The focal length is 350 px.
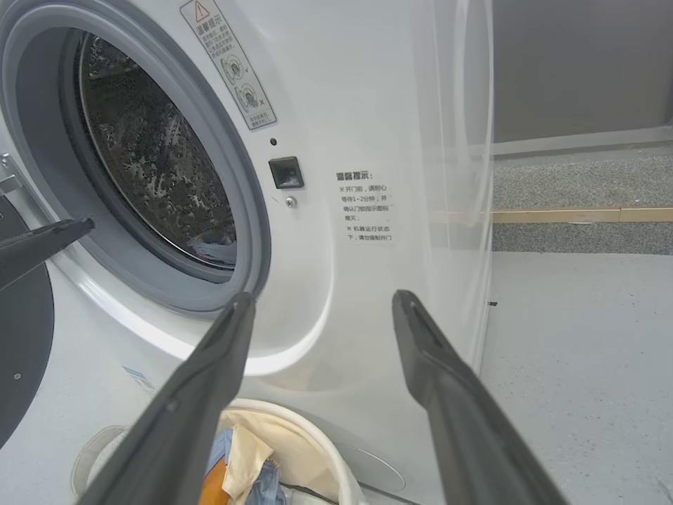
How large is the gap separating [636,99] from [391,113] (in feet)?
3.450

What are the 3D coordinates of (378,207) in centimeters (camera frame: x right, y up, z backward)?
(2.5, 2.7, -20.9)

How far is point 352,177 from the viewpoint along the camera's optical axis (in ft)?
0.671

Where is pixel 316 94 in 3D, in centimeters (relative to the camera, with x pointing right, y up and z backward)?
(-1.1, 8.5, -18.5)

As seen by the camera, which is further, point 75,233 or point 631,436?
point 631,436

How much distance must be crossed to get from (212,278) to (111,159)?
221mm

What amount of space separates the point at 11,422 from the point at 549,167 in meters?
1.192

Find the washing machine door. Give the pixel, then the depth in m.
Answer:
(17, 351), 0.415 m

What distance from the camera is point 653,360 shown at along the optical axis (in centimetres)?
56.4

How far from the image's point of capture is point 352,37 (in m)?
0.164

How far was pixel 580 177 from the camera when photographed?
863 millimetres

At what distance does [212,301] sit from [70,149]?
26.2 cm

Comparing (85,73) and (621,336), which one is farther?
(621,336)

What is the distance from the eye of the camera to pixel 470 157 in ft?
1.062

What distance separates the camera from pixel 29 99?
0.337 metres

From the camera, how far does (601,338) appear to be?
623mm

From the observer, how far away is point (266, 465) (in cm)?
40.6

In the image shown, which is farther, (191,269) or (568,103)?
(568,103)
